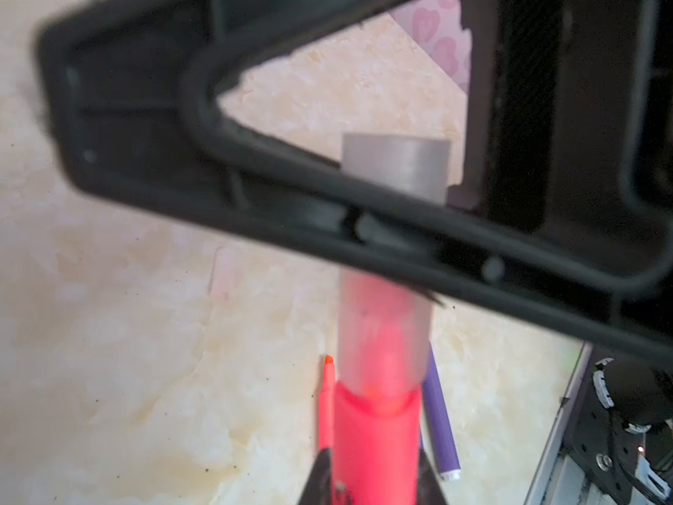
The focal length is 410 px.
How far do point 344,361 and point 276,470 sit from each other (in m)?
0.224

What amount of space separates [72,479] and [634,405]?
432 mm

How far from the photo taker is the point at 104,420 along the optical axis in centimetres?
24.3

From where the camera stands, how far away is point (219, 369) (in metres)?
0.281

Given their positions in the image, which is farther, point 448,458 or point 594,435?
point 594,435

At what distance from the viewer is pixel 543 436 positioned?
1.167 ft

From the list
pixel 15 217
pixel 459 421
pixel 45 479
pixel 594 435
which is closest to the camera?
pixel 45 479

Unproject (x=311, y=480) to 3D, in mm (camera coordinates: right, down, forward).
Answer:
(-4, 37, 73)

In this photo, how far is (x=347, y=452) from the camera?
0.226 ft

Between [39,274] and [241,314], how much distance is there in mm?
125

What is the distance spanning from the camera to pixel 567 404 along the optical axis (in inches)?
15.11

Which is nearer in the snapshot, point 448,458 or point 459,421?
point 448,458

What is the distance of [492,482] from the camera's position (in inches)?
12.36

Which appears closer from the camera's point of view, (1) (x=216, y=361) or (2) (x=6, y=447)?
(2) (x=6, y=447)

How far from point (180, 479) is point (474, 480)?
0.689ft

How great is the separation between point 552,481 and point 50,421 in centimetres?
36.5

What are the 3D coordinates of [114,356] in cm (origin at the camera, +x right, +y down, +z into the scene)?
(-13.3, 5.9, 26.2)

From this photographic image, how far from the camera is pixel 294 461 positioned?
0.269 meters

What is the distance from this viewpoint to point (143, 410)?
0.253 m

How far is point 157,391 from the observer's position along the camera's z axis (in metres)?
0.261

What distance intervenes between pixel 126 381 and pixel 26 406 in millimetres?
47

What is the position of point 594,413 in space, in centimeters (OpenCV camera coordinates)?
(24.6, 14.3, 37.3)

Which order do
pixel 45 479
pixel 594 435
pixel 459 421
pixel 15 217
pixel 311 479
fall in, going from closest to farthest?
pixel 311 479
pixel 45 479
pixel 15 217
pixel 459 421
pixel 594 435
